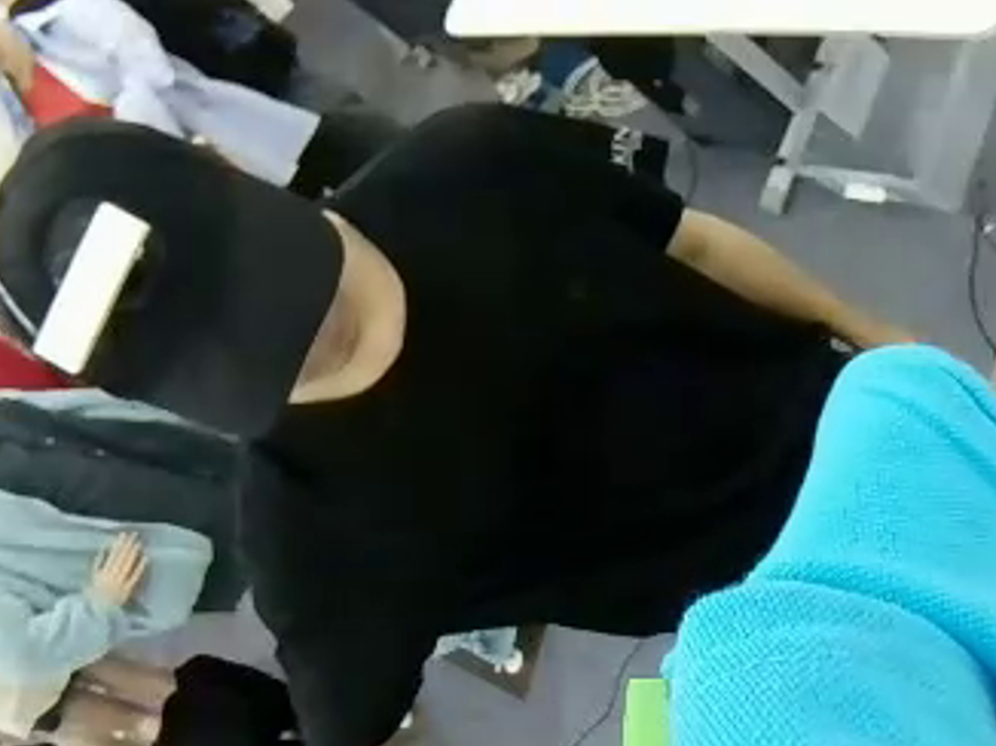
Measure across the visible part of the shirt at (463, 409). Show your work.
True size ~ 45.2 cm
Endpoints: (246, 499), (738, 297)
Apparent size = sqrt((738 - 246)**2 + (499 - 297)**2) = 532 px
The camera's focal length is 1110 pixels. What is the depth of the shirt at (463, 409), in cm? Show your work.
Distance from the camera = focal length * true size / apparent size = 1110 * 45.2 / 532 = 94.3 cm
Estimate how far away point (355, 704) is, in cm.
82.7
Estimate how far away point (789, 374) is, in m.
1.015
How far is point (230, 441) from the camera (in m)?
2.054
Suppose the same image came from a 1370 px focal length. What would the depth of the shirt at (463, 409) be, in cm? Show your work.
Distance from the camera = focal length * true size / apparent size = 1370 * 45.2 / 532 = 116.4 cm
